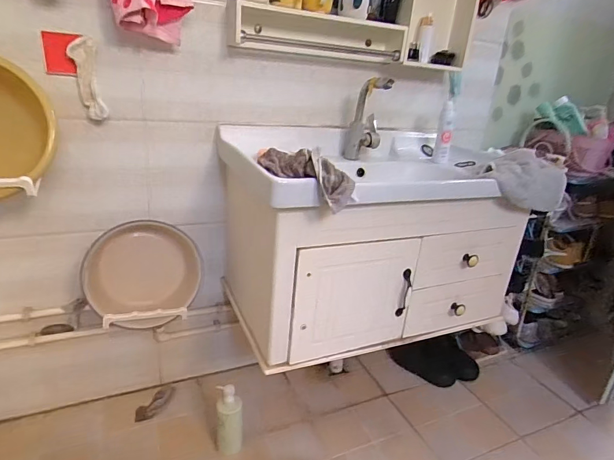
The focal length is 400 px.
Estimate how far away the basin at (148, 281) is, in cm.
103.9
